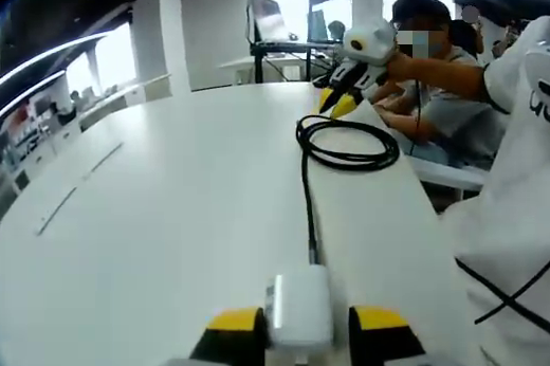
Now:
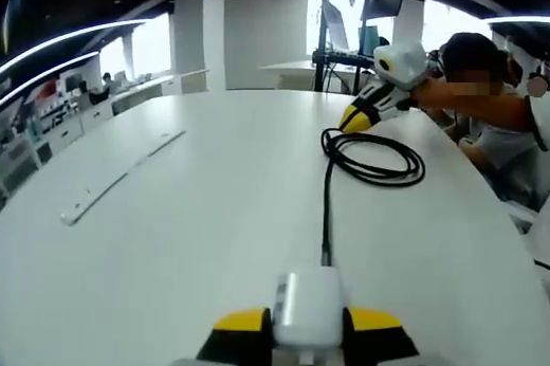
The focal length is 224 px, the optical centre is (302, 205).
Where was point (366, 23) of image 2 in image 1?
[312, 9]
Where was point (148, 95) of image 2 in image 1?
[113, 108]
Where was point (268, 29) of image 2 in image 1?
[226, 26]
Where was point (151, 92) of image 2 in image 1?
[116, 104]
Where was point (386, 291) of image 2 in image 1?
[207, 255]
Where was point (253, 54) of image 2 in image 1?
[214, 53]
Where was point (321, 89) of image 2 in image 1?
[265, 80]
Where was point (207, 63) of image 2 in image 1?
[169, 68]
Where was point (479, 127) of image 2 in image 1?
[428, 95]
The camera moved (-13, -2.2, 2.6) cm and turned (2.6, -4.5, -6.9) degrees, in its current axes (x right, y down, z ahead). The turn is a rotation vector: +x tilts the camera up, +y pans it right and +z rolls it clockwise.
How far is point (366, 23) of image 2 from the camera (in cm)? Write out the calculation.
Match in image 1: (312, 9)
Lens distortion: too large to triangulate
Estimated depth ≈ 115.9 cm
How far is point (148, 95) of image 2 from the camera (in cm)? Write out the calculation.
Match in image 1: (113, 108)
Lens distortion: too large to triangulate
Estimated depth ≈ 214.0 cm
